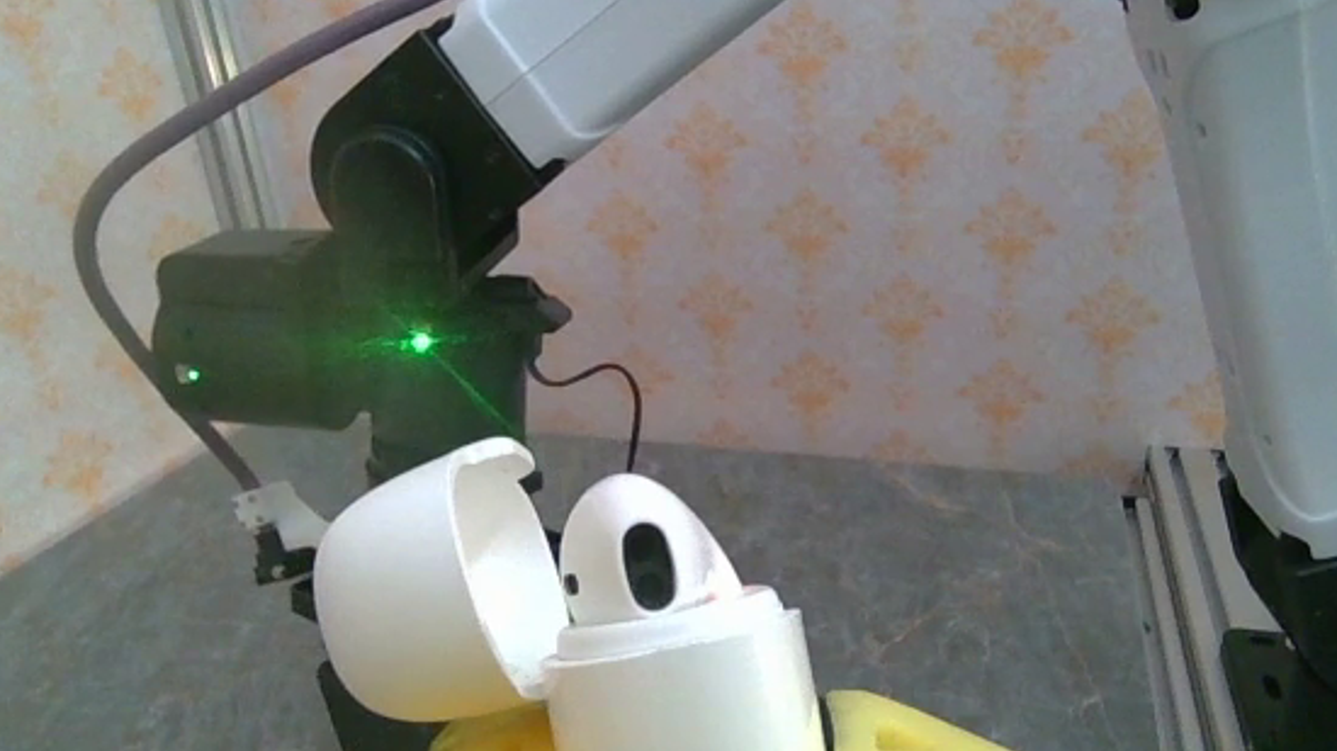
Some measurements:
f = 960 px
### What's the depth of the lid @ (443,616) in this frame? (in inches) Roughly is fine. Reply in plain English.
3 inches or so.

### How far does the white earbud @ (638,555) lie from the point of view of this shot? (in inches) Roughly is fine. Reply in plain English.
Estimated at 3 inches.

